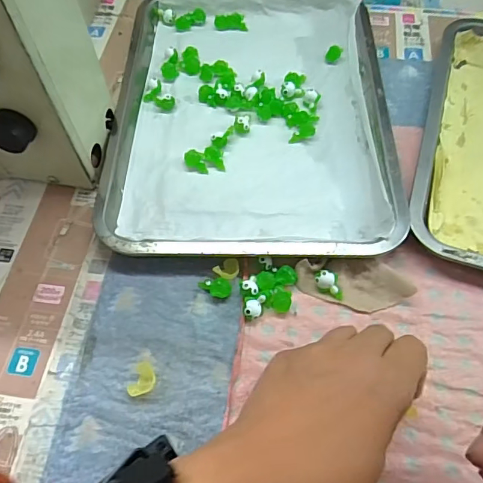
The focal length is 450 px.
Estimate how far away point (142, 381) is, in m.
0.322
